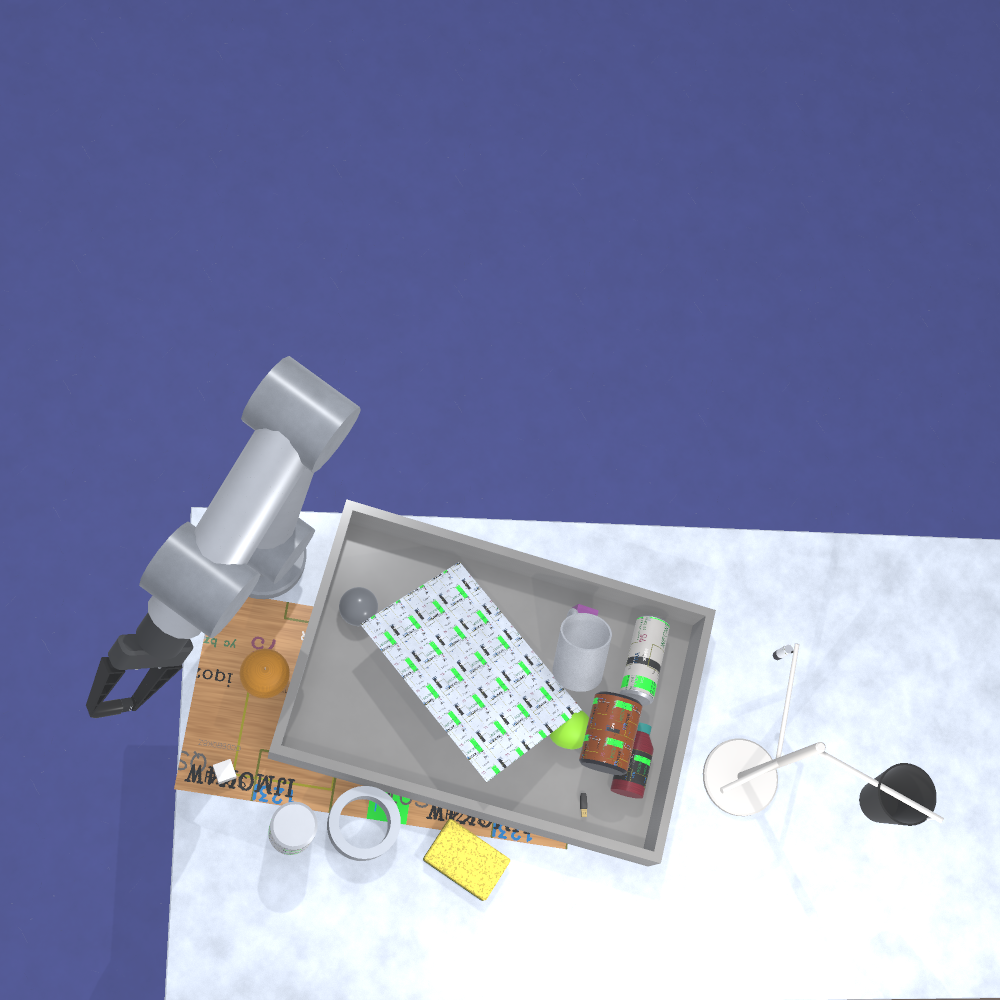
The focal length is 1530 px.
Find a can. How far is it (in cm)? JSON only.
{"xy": [610, 733], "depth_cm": 226.9}
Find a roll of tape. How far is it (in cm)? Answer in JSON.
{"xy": [389, 813], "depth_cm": 225.1}
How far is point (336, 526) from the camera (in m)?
2.413
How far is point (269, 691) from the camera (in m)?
2.267
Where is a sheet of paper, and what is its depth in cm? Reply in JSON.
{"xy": [471, 670], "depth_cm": 229.6}
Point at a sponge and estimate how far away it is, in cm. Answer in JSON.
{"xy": [466, 860], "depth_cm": 227.1}
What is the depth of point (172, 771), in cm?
301.4
